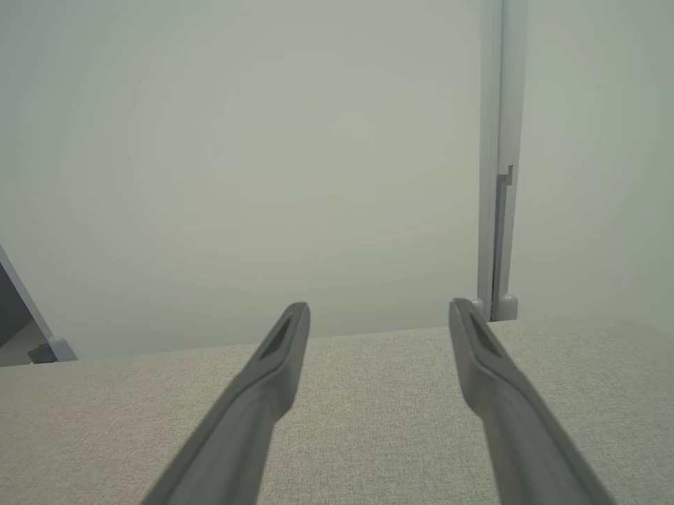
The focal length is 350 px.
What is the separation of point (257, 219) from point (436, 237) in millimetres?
320

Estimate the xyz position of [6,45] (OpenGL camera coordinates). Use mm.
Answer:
(-480, 302, -518)

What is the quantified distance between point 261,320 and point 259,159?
12.53 inches

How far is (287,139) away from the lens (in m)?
0.564

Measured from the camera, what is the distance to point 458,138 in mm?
540

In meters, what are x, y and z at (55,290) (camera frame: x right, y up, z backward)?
(-0.538, -0.073, -0.703)

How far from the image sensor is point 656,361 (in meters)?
0.311

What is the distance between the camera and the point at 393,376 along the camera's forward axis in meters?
0.346

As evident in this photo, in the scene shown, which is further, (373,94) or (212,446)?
(373,94)

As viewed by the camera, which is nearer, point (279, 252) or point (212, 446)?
point (212, 446)

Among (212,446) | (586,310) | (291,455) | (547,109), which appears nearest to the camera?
(212,446)

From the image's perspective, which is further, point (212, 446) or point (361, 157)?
point (361, 157)

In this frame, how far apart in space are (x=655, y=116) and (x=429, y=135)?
0.360 metres

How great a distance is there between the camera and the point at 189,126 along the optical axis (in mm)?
563

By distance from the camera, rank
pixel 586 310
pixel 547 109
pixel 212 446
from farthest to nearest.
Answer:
pixel 586 310, pixel 547 109, pixel 212 446

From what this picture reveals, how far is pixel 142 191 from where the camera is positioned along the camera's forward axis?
61.2 centimetres

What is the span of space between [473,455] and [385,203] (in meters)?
0.415

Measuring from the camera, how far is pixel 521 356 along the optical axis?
348mm

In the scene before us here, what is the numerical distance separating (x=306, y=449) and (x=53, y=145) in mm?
621

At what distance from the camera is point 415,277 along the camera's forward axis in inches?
25.21

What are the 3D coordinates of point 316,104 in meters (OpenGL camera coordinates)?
(-0.031, 0.231, -0.540)

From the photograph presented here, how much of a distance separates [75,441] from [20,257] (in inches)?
20.20

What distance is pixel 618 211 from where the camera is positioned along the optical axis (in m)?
0.546
